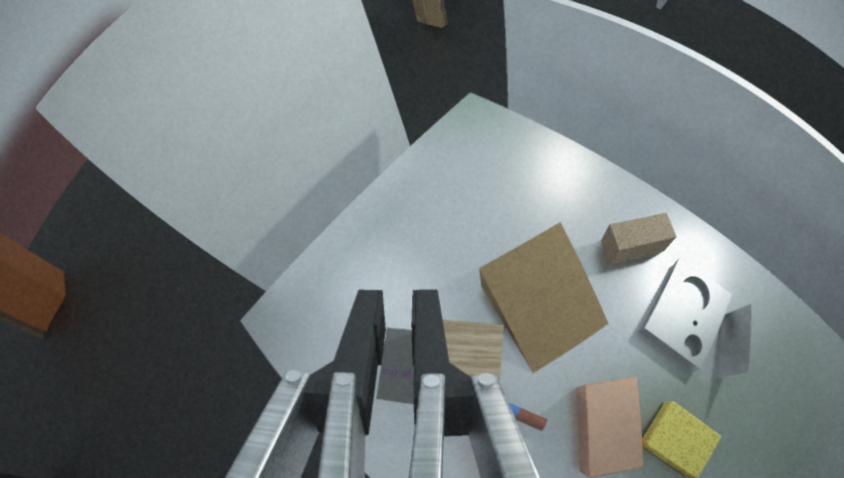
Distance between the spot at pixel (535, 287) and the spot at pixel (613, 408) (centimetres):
16
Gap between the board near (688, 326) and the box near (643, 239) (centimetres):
2
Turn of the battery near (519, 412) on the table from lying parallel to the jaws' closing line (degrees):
30
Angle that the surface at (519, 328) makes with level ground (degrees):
26
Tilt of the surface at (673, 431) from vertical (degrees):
90
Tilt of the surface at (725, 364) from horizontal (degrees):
79
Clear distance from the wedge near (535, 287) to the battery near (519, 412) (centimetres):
4
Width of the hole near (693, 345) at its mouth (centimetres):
3
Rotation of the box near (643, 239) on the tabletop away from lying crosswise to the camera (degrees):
6
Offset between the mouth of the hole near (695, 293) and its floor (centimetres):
1
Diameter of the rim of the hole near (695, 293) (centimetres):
5
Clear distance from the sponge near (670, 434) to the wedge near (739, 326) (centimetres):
6
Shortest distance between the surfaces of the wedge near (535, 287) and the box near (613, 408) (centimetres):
4
